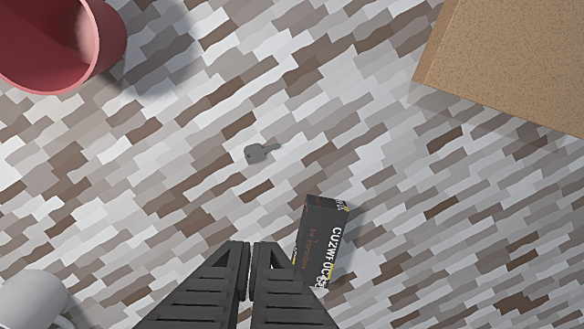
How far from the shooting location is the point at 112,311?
459mm

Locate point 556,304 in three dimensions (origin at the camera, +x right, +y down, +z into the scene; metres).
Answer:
(0.344, 0.182, 0.479)

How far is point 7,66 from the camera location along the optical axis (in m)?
0.285

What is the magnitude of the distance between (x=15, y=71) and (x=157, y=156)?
0.144 m

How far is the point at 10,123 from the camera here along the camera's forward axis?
37.8 cm

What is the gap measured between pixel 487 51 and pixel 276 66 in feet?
0.646

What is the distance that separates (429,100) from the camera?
385 millimetres

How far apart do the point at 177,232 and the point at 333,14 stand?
0.291 m

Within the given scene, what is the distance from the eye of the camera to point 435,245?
44.3cm

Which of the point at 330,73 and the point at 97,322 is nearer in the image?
the point at 330,73

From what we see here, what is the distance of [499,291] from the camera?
0.468 metres

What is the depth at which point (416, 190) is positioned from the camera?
0.418 metres

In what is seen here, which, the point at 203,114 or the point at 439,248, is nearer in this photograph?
the point at 203,114

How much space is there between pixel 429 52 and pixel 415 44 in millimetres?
20

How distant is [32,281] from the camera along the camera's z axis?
416 mm

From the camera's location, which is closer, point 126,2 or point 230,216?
point 126,2

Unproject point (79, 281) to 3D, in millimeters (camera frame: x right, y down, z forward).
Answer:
(-255, 140, 443)
